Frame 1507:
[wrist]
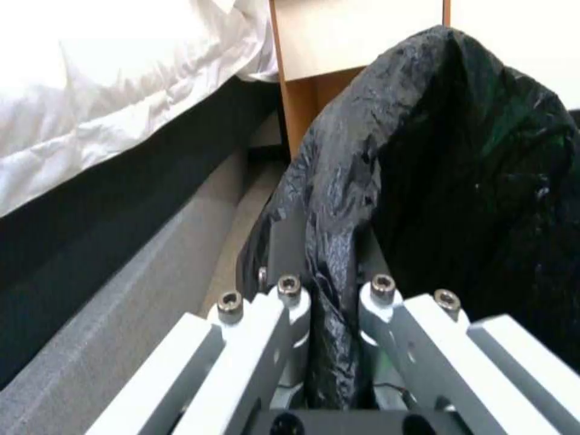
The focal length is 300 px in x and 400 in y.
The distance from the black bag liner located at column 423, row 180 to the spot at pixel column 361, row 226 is 4 inches.
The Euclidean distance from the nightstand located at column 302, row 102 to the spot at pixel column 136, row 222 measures 23 inches.
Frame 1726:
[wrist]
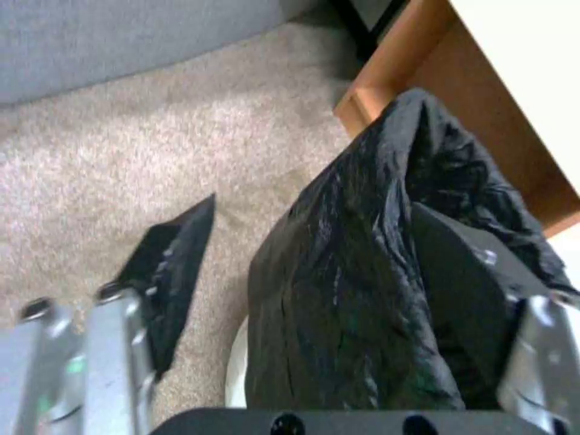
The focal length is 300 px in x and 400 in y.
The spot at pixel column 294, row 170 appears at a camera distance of 23 inches.
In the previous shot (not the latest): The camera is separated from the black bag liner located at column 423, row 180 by 7 inches.
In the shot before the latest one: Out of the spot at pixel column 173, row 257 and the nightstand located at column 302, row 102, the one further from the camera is the nightstand located at column 302, row 102.
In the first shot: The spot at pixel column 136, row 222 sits 17 inches from the camera.
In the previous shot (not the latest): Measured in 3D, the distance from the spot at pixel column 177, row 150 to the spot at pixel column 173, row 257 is 5 inches.
